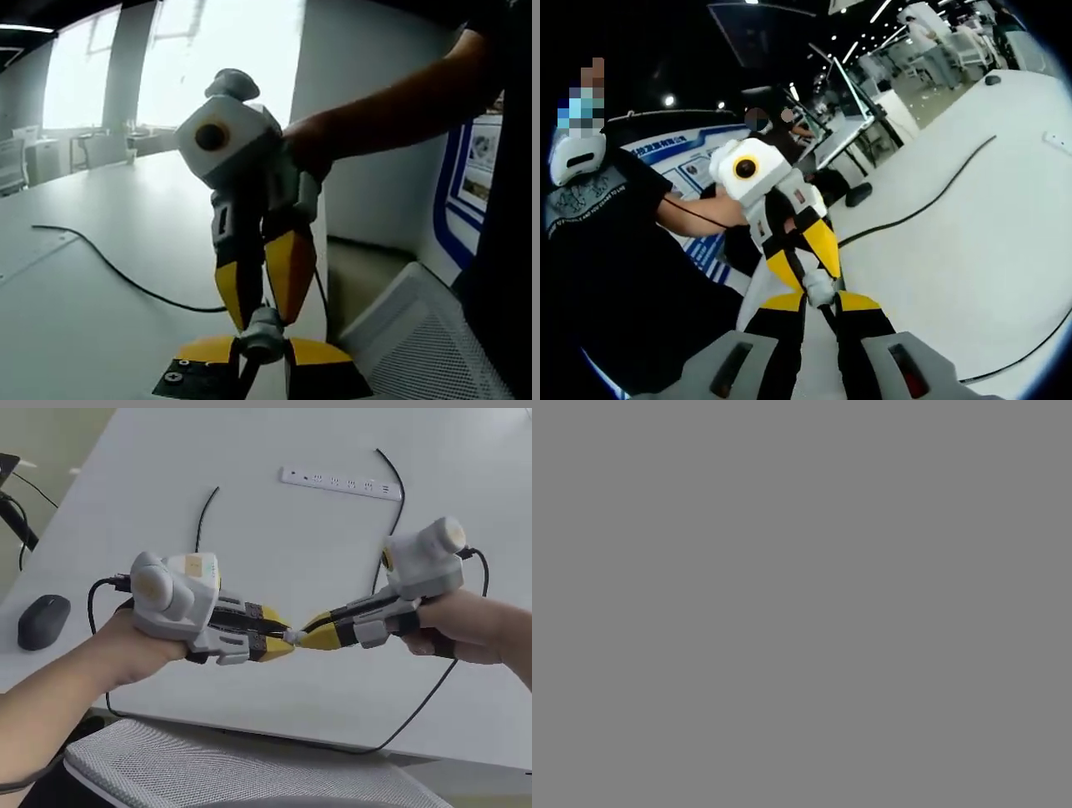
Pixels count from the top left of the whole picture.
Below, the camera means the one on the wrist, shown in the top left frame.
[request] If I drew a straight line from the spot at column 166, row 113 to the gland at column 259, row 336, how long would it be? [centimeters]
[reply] Approx. 320.9 cm.
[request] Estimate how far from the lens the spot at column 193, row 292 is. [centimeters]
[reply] Approx. 39.5 cm.
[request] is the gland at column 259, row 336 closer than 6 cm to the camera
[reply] No.
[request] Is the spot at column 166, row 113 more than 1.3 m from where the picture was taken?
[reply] Yes.
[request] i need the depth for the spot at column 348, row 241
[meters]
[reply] Approx. 2.600 m.
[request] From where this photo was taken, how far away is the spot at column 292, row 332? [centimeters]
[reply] Approx. 33.8 cm.
